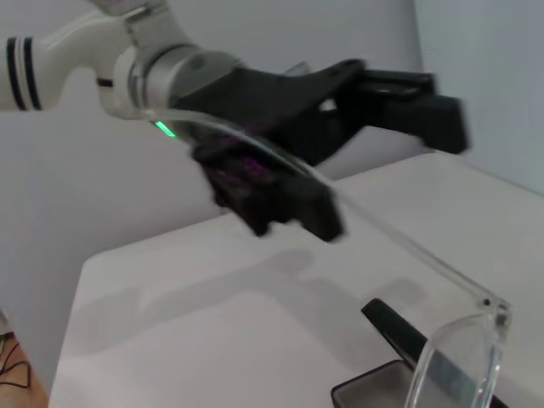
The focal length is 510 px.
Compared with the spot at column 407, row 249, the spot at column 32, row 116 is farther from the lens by 11.6 cm.
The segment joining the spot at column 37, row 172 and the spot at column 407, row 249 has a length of 51.8 cm.
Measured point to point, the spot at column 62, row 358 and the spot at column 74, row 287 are 29.5 cm apart.
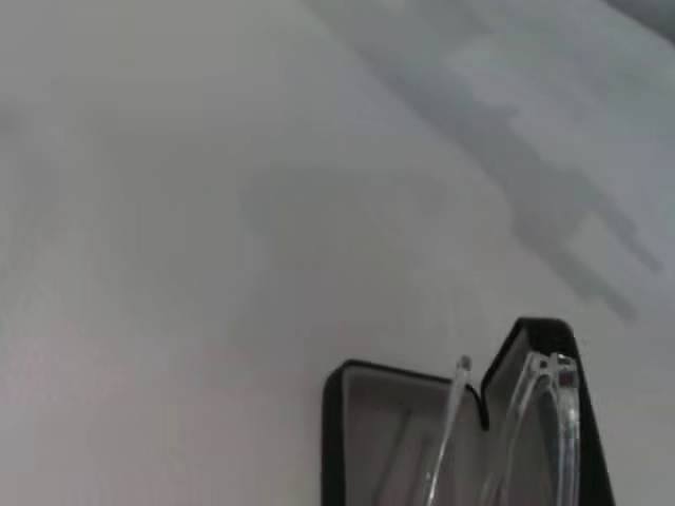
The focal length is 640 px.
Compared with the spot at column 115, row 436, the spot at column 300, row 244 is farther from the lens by 7.9 cm.
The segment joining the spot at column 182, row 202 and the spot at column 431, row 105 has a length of 18.9 cm.
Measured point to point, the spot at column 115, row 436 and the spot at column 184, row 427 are 2.2 cm apart.
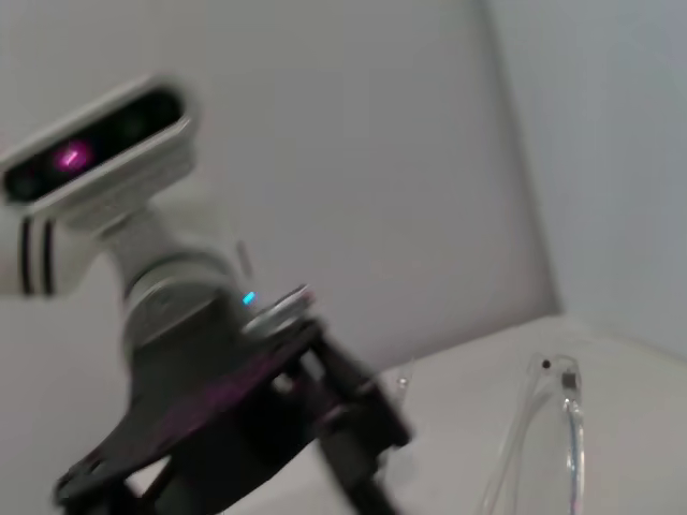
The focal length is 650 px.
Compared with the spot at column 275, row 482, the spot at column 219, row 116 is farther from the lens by 10.2 cm.
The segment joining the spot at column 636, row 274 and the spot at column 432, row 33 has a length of 34.6 cm.
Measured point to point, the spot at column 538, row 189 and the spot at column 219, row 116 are 38.4 cm apart.
